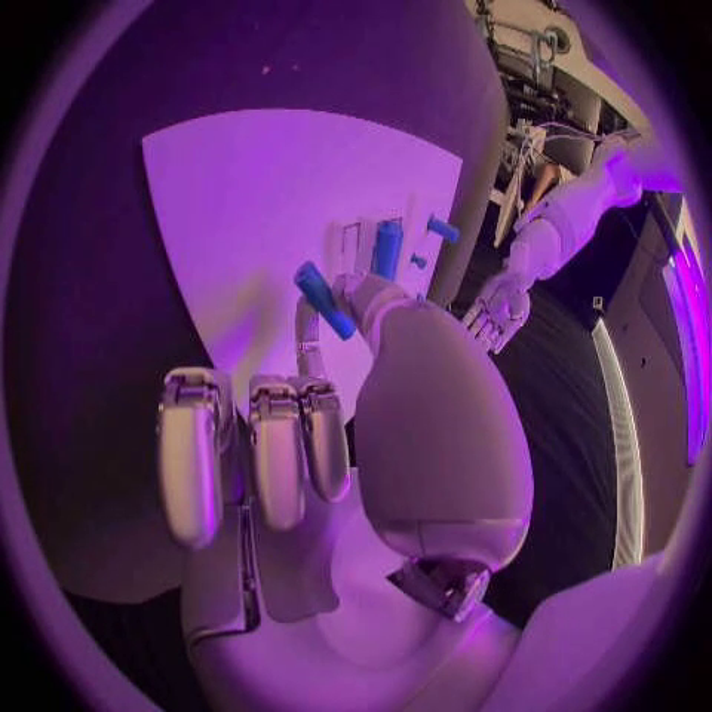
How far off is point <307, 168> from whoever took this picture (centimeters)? around 11 centimeters
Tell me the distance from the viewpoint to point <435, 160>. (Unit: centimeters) around 20 centimeters
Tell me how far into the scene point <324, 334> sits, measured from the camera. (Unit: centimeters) around 21 centimeters
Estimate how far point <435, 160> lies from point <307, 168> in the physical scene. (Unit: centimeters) around 20 centimeters
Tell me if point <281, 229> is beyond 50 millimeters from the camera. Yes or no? yes
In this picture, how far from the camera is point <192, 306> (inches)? around 4 inches
